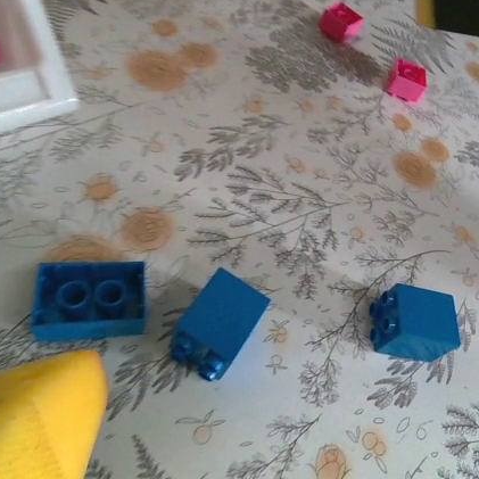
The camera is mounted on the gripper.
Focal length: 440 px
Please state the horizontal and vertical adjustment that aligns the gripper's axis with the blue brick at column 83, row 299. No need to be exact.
left by 11 cm / down by 6 cm

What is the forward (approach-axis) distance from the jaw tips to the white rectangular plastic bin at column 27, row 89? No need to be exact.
17 cm

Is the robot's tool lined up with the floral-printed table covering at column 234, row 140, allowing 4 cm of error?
no

